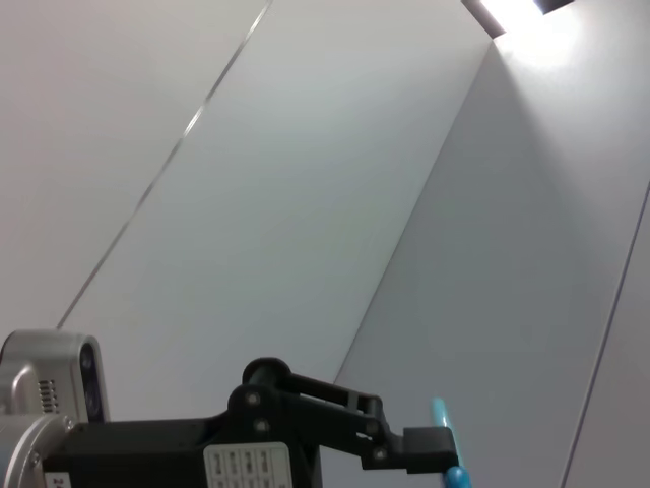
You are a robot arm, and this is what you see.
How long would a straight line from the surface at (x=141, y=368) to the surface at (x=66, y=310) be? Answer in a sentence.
The vector from the surface at (x=141, y=368) to the surface at (x=66, y=310) has a length of 11.0 centimeters.

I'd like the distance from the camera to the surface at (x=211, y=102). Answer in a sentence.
The photo places the surface at (x=211, y=102) at a depth of 81.0 centimeters.

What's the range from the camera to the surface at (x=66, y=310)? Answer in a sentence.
The estimated depth of the surface at (x=66, y=310) from the camera is 69.3 centimeters.

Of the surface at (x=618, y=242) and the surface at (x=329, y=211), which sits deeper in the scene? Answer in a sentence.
Out of the surface at (x=618, y=242) and the surface at (x=329, y=211), the one further from the camera is the surface at (x=329, y=211).

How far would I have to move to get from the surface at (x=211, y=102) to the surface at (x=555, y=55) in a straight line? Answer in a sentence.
Measured in 3D, the distance from the surface at (x=211, y=102) to the surface at (x=555, y=55) is 51.9 centimeters.

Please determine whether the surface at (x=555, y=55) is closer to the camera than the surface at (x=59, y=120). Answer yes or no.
No.

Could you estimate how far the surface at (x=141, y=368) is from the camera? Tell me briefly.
The depth of the surface at (x=141, y=368) is 73.5 centimeters.

